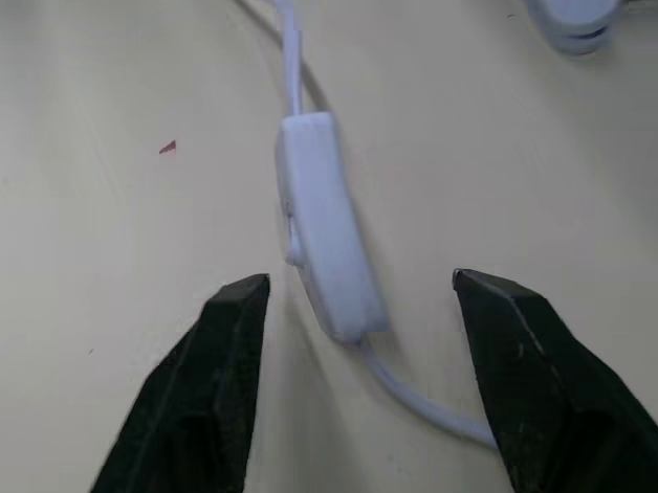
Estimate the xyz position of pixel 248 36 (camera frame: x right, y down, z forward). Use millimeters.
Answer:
(-32, -84, 164)

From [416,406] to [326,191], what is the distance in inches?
2.36

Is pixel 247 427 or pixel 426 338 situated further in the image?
pixel 426 338

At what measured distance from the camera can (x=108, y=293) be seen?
126mm

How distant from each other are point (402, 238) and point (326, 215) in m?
0.031

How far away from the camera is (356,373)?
0.111 m

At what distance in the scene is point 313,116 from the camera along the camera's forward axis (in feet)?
0.384

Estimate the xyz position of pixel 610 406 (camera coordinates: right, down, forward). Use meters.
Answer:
(0.042, 0.024, 0.061)

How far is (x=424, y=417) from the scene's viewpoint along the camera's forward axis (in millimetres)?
106

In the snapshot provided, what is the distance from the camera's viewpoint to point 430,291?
0.118m

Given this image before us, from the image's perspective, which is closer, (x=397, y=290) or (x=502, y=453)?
(x=502, y=453)

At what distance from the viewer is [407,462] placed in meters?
0.103

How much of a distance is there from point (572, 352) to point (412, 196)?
7.5 cm

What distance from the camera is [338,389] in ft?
0.361

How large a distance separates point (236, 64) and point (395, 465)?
14.7 cm

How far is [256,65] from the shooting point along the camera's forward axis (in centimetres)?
15.9

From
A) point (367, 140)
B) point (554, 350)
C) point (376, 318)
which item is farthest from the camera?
point (367, 140)

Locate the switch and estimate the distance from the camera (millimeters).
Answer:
[324, 240], 103 millimeters
